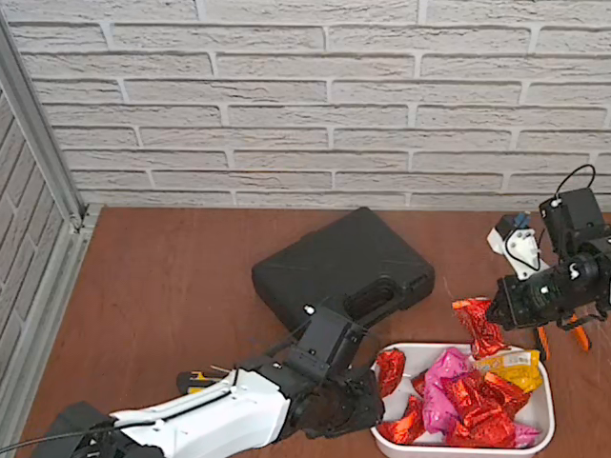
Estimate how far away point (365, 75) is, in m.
1.063
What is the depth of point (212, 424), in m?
0.560
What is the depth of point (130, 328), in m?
1.075
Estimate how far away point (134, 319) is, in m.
1.091
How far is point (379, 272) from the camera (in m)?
1.072
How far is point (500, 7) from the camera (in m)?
0.977
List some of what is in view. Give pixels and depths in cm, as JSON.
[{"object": "black plastic tool case", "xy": [337, 262], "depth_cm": 110.4}]
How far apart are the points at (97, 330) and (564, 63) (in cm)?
82.8
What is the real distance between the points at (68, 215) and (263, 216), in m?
0.352
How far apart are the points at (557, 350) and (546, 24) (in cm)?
48.2
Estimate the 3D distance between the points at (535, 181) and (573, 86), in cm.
19.9
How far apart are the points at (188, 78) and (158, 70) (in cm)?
4.5
